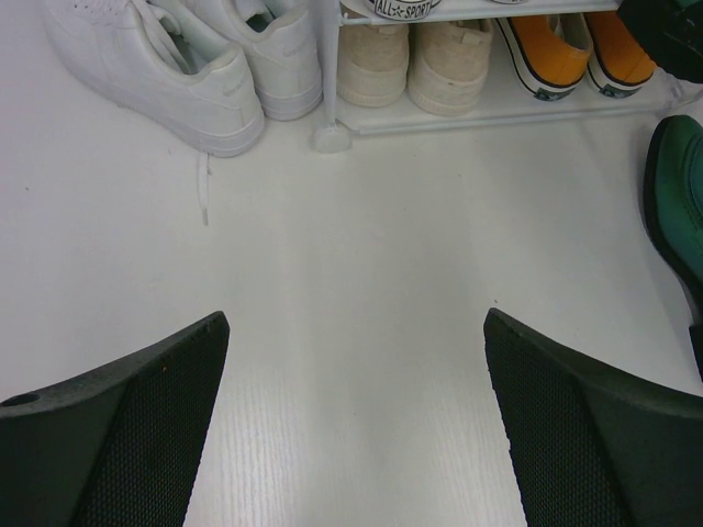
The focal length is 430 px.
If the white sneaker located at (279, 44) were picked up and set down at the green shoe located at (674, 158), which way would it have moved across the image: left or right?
right
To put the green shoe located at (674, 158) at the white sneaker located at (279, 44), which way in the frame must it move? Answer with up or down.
up
